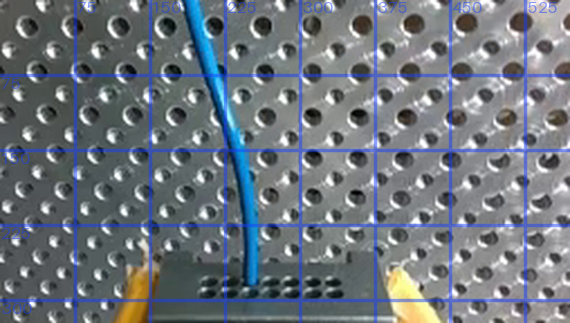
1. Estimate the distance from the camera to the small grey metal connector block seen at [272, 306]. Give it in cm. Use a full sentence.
The distance from the camera to the small grey metal connector block seen at [272, 306] is 11.9 cm.
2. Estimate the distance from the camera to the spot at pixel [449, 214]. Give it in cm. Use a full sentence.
From the viewpoint of this photo, the spot at pixel [449, 214] is 30.9 cm away.
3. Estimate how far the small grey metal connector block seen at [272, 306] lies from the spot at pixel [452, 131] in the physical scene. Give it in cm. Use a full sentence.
Taking depth into account, the spot at pixel [452, 131] and the small grey metal connector block seen at [272, 306] are 19.0 cm apart.
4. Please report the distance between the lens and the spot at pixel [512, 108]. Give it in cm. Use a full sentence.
Seen from the camera, the spot at pixel [512, 108] lies at a depth of 28.4 cm.
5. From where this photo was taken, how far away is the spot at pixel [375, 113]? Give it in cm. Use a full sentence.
From the viewpoint of this photo, the spot at pixel [375, 113] is 29.0 cm away.
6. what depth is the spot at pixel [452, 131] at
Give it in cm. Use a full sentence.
Along the camera's viewing axis, the spot at pixel [452, 131] is 29.1 cm out.
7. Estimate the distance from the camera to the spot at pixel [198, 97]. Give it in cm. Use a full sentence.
The camera's distance to the spot at pixel [198, 97] comes out to 29.8 cm.
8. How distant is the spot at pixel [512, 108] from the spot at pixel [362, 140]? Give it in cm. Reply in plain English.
Straight-line distance, the spot at pixel [362, 140] to the spot at pixel [512, 108]: 6.2 cm.
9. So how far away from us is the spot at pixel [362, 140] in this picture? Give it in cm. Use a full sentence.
The spot at pixel [362, 140] has a depth from the camera of 29.7 cm.
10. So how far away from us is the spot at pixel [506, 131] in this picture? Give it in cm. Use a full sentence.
Relative to the camera, the spot at pixel [506, 131] sits at a depth of 28.9 cm.
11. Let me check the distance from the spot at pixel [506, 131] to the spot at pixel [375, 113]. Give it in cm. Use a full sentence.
The spot at pixel [506, 131] and the spot at pixel [375, 113] are 5.5 cm apart.
